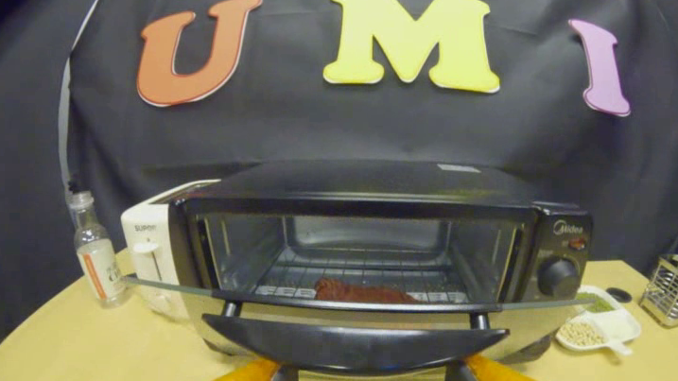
distant one of the round black knob seen at (558, 276), the white dish seen at (599, 328):
white dish
depth at the toaster oven seen at (381, 255) (inches):
16.9
which farther the point at (237, 63) vs the white appliance seen at (152, 255):
point at (237, 63)
the point at (250, 24) or the point at (312, 355) in front:
point at (312, 355)
nearest to cam (the point at (377, 244)|the point at (464, 104)):
point at (377, 244)
distance from the toaster oven seen at (381, 255) to the point at (377, 244) (inches):
0.9
depth to the point at (610, 105) (inches):
19.2
the round black knob seen at (558, 276) to the white dish seen at (599, 328) straight line (inches):
8.2
